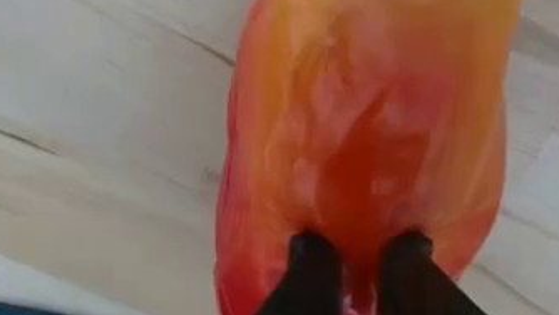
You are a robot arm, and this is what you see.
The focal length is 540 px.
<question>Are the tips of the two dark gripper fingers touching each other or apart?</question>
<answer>The tips are apart.</answer>
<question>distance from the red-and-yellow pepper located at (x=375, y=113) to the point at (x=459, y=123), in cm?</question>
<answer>~1.8 cm</answer>
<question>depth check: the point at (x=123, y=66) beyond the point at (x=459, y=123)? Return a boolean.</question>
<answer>true</answer>
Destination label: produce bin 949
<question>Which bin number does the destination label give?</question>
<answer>The label gives bin number 949.</answer>
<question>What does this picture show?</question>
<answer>A blurry close-up shows a glossy red, orange and yellow object that looks like a pepper on a pale wood-look surface, with two dark gripper tips at the bottom edge.</answer>
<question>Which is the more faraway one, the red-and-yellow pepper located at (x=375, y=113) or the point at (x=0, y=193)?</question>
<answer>the point at (x=0, y=193)</answer>
